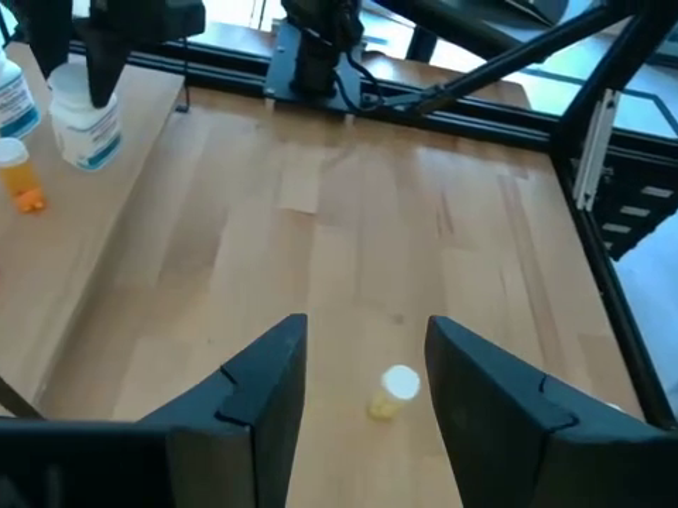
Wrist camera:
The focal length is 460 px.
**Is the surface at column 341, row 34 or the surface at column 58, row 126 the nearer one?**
the surface at column 58, row 126

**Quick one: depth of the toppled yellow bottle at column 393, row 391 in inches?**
around 13.3in

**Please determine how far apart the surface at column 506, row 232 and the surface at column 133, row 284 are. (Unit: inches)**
around 16.4in

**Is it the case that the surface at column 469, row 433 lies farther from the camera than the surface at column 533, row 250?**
no

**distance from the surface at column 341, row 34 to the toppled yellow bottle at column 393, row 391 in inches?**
around 16.5in

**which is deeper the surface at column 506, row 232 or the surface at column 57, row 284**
the surface at column 506, row 232

